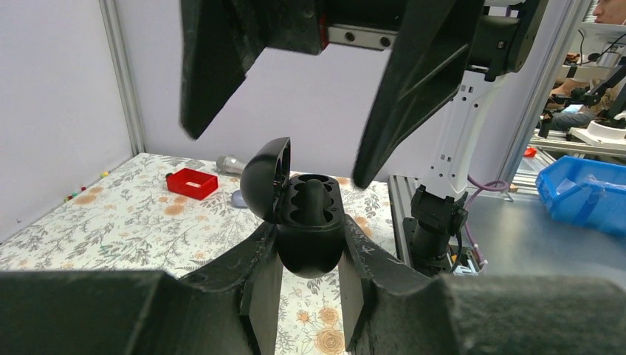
distance camera the surface at <413, 57> Answer: 0.108 m
So how far is the surface at <357, 334> from the surface at <354, 226>? Answer: 0.047 m
Camera-wise, the surface at <357, 334> or the surface at <520, 195>, which is closer? Answer: the surface at <357, 334>
Determine whether the surface at <557, 218> is positioned at a distance of less than 1 m from the camera. True or false? Answer: true
I'm wondering how far the surface at <557, 218> is from the surface at <520, 195>. Answer: 0.111 m
What's the depth of the surface at <381, 203> in this frame? Answer: 0.761 m
Find the distance between the surface at <354, 226> and the camera. Answer: 0.121 m
What's the distance to the surface at <502, 123> from the camera position? Answer: 0.779 m
